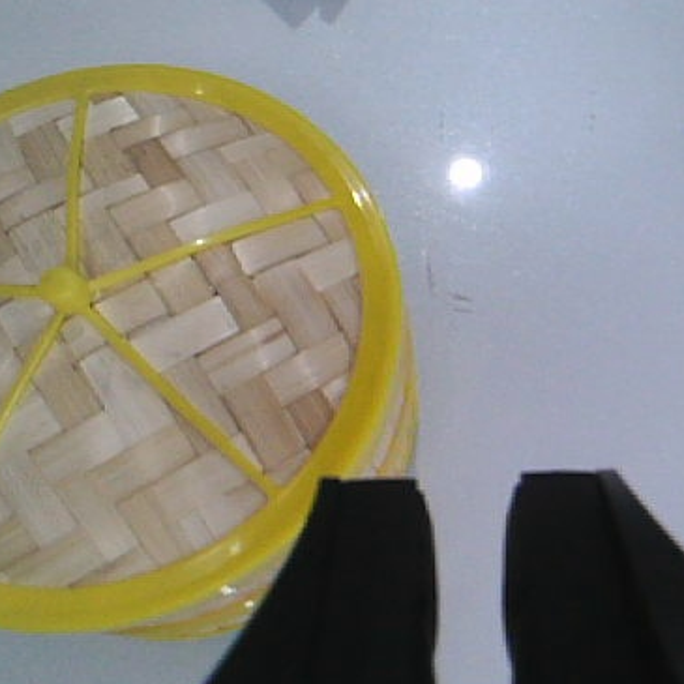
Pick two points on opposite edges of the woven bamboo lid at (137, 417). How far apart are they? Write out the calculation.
True span: about 21.3 cm
Edge pixels: (137, 66), (137, 628)
Span in the image = 628 - 66 = 562 px
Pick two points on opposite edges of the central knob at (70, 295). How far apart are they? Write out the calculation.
True span: about 2.0 cm
Edge pixels: (46, 271), (85, 310)
Span in the image = sqrt((85 - 46)^2 + (310 - 271)^2) = 55 px
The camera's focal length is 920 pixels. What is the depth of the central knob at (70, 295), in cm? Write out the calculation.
Depth = focal length * true span / span in the image = 920 * 2.0 / 55 = 33.5 cm
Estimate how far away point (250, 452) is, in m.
0.32
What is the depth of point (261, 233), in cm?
33.7
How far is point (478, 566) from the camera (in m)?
0.44
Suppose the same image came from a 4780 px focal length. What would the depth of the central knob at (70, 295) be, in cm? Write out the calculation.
Depth = focal length * true span / span in the image = 4780 * 2.0 / 55 = 173.8 cm
